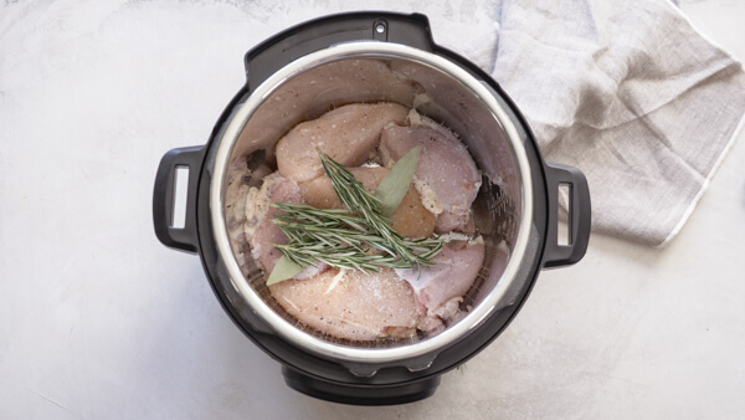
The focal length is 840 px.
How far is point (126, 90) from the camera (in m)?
0.79
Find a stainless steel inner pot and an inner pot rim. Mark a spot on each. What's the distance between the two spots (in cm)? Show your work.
Stainless steel inner pot: pixel (432, 101), depth ≈ 68.3 cm
Inner pot rim: pixel (279, 319), depth ≈ 60.9 cm
Difference across the image ≈ 20.4 cm
Depth difference = 68.3 - 60.9 = 7.4 cm
Straight-line distance = √(difference across the image² + depth difference²) = √(20.4² + 7.4²) = 21.7 cm
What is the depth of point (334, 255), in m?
0.66
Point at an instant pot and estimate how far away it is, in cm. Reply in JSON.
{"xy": [436, 95], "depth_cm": 67.1}
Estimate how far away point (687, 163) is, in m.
0.78
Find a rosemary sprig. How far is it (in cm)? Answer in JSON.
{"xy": [350, 229], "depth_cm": 67.5}
